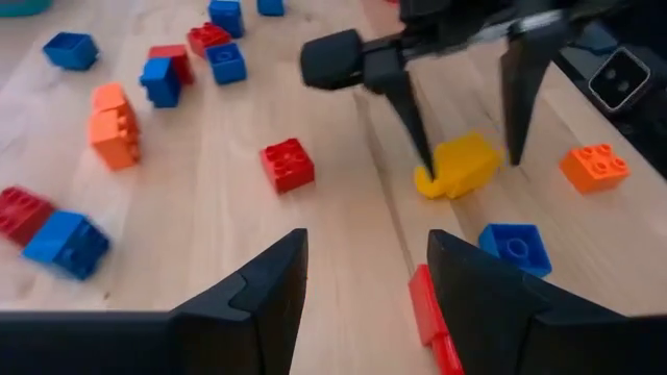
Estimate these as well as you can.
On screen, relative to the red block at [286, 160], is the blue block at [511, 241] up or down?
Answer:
down
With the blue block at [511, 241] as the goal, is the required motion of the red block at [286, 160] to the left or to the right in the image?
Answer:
right
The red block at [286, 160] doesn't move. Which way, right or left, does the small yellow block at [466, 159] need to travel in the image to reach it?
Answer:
left
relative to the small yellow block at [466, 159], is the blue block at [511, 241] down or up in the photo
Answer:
down
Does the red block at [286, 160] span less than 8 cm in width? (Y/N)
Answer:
Y
